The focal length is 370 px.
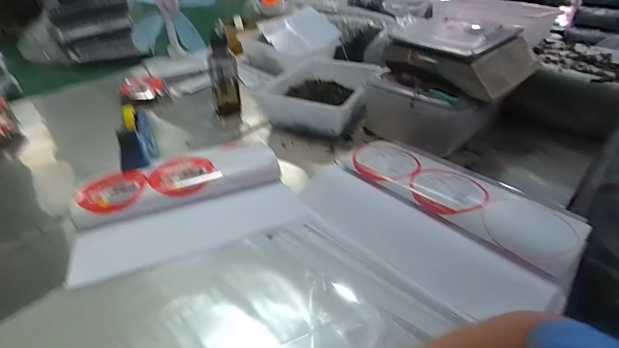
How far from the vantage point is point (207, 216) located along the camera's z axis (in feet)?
3.053

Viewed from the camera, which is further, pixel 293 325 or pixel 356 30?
pixel 356 30

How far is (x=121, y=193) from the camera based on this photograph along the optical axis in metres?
0.795

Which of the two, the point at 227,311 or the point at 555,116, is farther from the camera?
the point at 555,116

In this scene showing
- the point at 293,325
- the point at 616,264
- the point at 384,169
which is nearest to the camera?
the point at 293,325

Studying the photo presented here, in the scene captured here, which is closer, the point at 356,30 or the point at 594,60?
the point at 594,60

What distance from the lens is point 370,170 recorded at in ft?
2.845

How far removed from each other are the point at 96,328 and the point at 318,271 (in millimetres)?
377

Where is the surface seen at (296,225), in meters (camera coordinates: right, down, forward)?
(-0.028, 0.106, 0.763)

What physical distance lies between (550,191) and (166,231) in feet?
3.004

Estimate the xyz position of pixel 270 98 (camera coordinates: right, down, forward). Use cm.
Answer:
(-11.8, -22.5, 110.5)

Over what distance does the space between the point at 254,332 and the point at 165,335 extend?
142 millimetres

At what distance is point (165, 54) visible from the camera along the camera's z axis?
1.566m

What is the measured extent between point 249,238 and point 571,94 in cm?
101.8

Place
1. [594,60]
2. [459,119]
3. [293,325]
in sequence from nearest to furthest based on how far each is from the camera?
[293,325]
[459,119]
[594,60]

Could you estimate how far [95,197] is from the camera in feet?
2.561

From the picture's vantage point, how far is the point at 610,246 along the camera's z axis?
1.348m

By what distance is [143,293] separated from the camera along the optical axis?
65.7cm

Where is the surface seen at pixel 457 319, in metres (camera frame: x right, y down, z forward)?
(0.236, 0.233, 0.602)

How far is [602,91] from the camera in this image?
108.1cm

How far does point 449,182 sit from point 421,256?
0.220 metres

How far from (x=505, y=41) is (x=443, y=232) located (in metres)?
0.638

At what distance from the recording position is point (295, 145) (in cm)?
106.4
